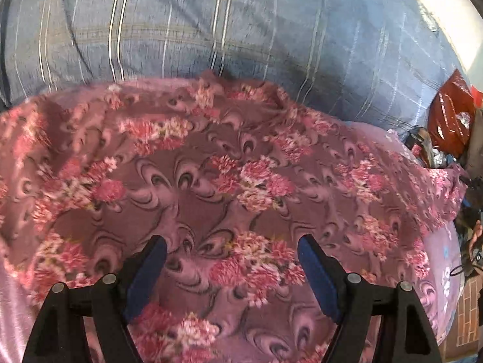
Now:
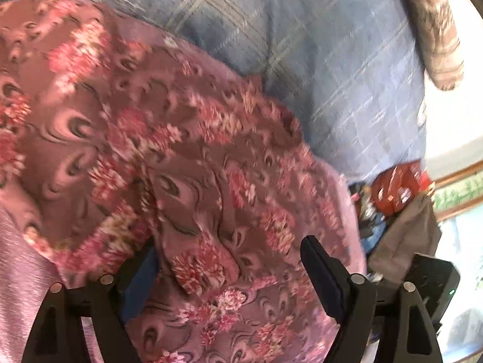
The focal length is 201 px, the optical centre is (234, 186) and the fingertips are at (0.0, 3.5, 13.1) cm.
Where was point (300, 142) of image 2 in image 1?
[299, 111]
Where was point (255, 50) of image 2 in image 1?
[194, 47]
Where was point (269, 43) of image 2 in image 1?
[201, 33]
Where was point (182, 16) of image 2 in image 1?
[117, 62]
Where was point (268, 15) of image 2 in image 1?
[181, 11]
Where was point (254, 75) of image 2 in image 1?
[205, 70]
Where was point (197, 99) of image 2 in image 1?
[126, 124]
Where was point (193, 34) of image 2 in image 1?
[135, 70]
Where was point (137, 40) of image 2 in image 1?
[79, 104]
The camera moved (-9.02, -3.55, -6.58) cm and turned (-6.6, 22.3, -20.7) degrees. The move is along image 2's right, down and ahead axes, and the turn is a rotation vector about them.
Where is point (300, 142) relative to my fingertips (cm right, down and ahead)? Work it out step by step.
In image 1: (299, 111)
Lens distortion: small
Corrected for the turn = (299, 111) rotated by (6.6, -22.3, 20.7) degrees = (247, 104)
Parallax in x = 247 - 300 = -53 px
Pixels from centre = 247 - 234 = 13 px
Depth = (focal length * move right - pixels from centre * move ahead) / parallax = (201 * (-9.02) - 13 * (-6.58)) / (-53) = (-1813.02 - (-85.54)) / (-53) = -1727.48 / (-53) = 32.6 cm
Right of the camera: about 11.3 cm
Down from the camera: about -7.5 cm
From the fingertips = (right, down, depth) - fingertips = (11.3, -7.5, 32.6) - (0.0, 3.5, 13.1) = (11.3, -11.0, 19.5) cm
Between the fingers? no
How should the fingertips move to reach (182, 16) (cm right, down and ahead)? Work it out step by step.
In image 1: (117, 62)
Lens distortion: too large to triangulate
Depth by eye: about 17.2 cm
Right of the camera: about -6.3 cm
Down from the camera: about -20.4 cm
From the fingertips = (right, down, depth) - fingertips = (-6.3, -20.4, 17.2) - (0.0, 3.5, 13.1) = (-6.3, -23.9, 4.1) cm
Between the fingers? no
